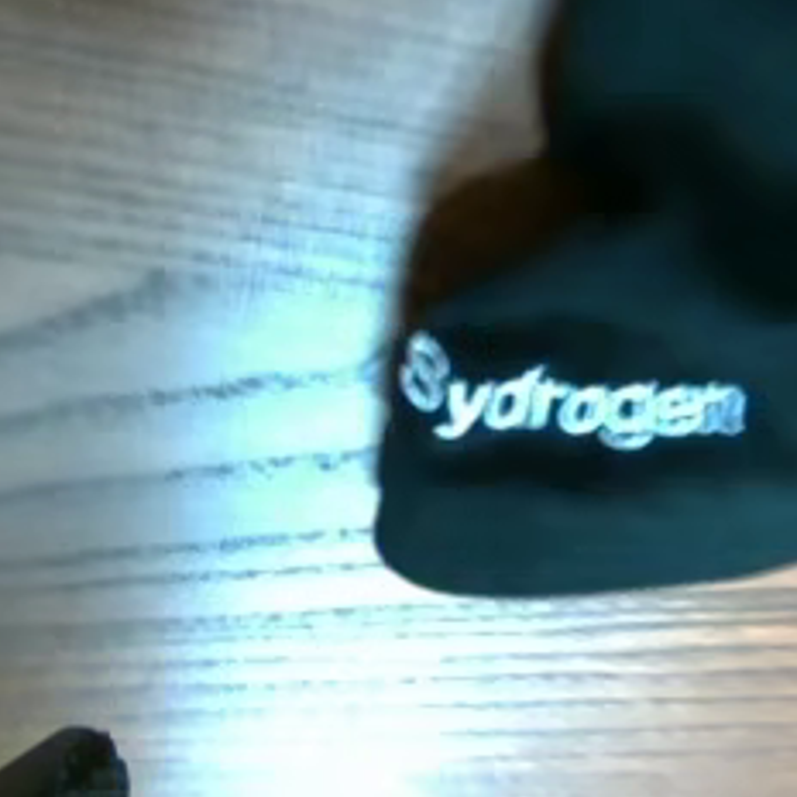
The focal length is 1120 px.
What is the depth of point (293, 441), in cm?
16.1
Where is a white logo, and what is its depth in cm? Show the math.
Position in the image: (637, 413)
Edge pixels: (401, 381), (730, 435)
Size in the image = √((730 - 401)² + (435 - 381)²) = 333 px
True size ≈ 4.6 cm
Distance = focal length · true size / size in the image = 1120 · 4.6 / 333 = 15.5 cm
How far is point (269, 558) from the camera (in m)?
0.17
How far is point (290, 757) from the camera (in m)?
0.20
